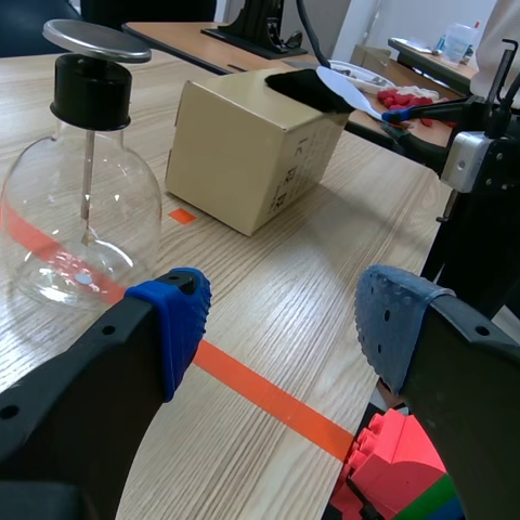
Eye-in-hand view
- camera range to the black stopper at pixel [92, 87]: 205 mm.
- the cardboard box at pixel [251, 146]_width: 125 mm.
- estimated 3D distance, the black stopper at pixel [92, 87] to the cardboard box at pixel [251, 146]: 156 mm.
